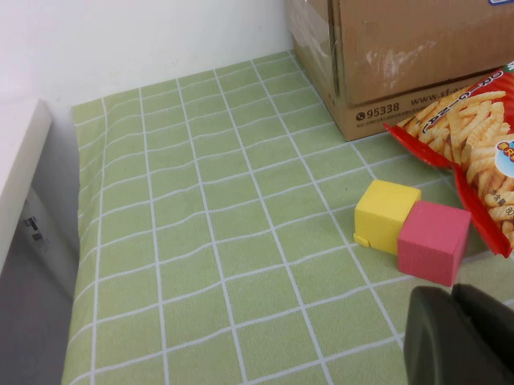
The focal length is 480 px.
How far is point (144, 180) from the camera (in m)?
0.474
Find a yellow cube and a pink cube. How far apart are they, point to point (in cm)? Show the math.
Yellow cube: at (384, 206), depth ≈ 33.4 cm
Pink cube: at (432, 240), depth ≈ 30.5 cm
Gap in the image plane ≈ 3.0 cm
Depth gap = 33.4 - 30.5 = 2.9 cm
Total distance = √(gap in the image plane² + depth gap²) = √(3.0² + 2.9²) = 4.2 cm
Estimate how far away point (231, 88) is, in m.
0.580
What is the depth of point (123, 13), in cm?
56.6
